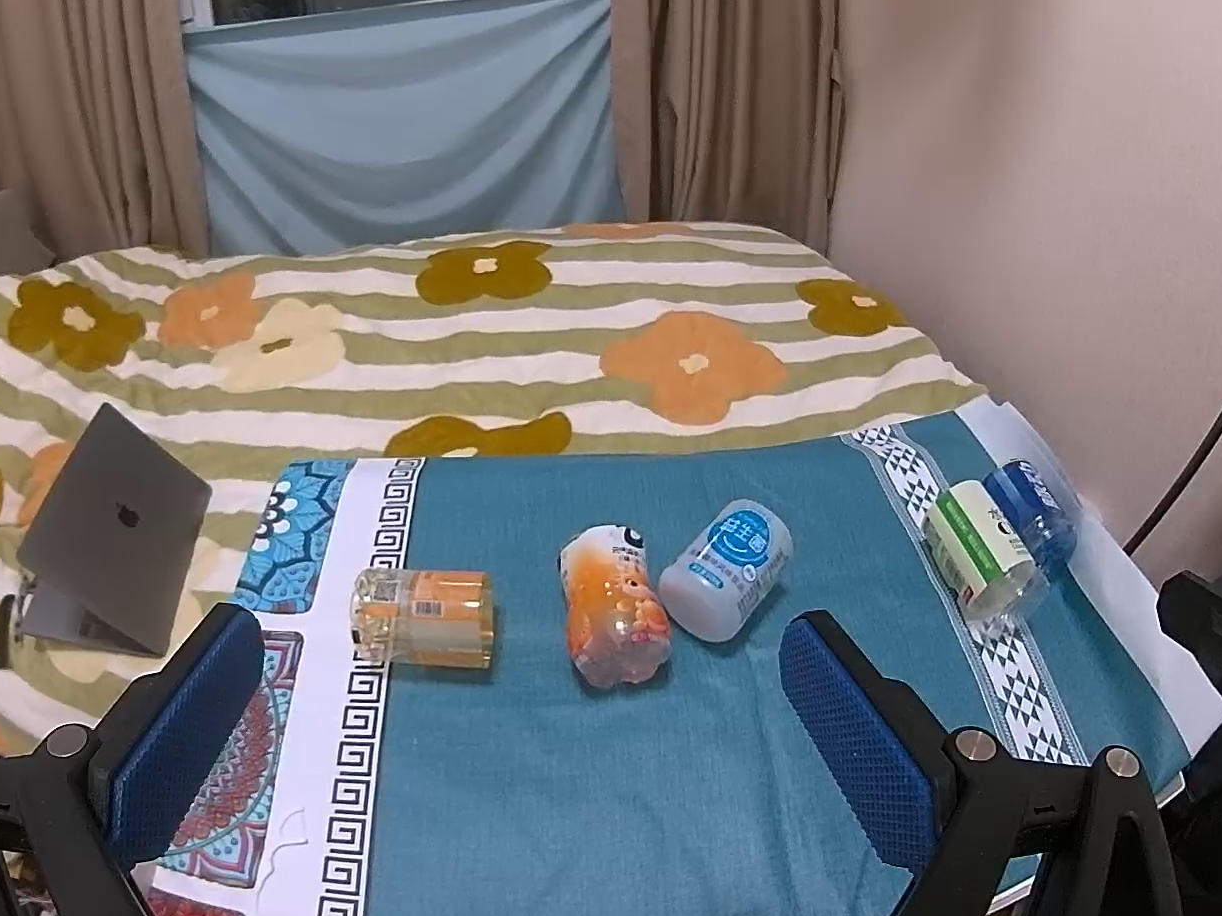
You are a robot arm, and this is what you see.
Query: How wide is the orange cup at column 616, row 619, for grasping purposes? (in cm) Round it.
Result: 5
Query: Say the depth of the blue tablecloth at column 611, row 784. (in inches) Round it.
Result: 12
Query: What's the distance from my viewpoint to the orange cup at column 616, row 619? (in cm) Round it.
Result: 32
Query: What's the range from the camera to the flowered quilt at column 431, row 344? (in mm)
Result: 991
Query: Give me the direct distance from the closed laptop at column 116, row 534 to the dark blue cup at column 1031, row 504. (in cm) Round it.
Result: 90
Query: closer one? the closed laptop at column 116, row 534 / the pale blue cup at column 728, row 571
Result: pale blue cup
